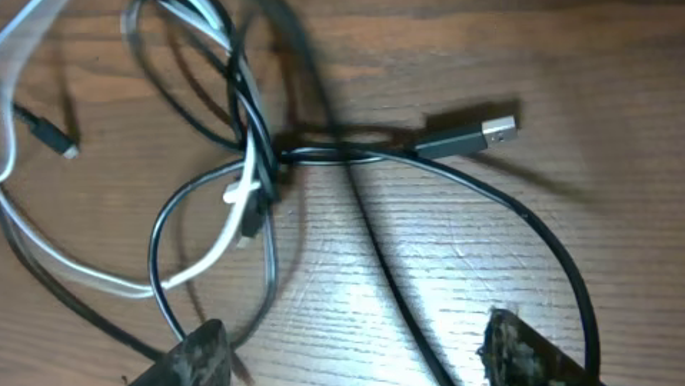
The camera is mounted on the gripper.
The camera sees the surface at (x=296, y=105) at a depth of 21.5cm.
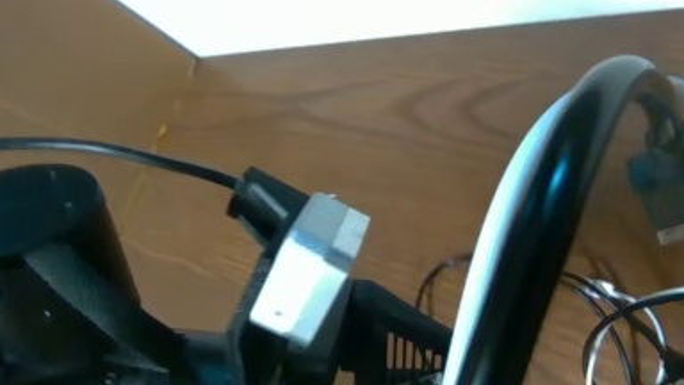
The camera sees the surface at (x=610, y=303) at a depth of 43.4cm.
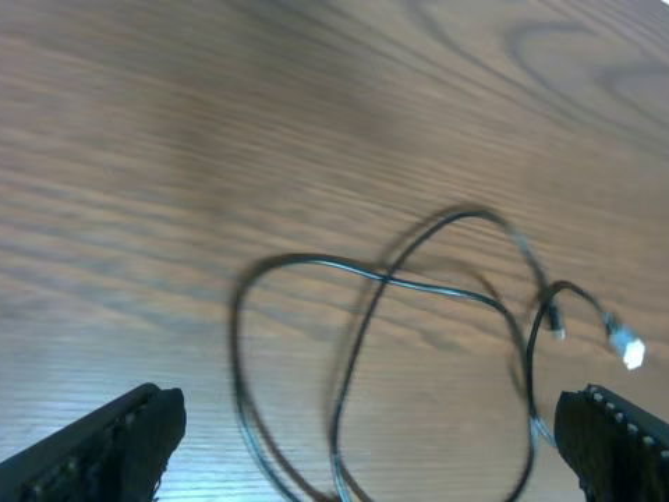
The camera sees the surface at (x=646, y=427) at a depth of 7.0cm.
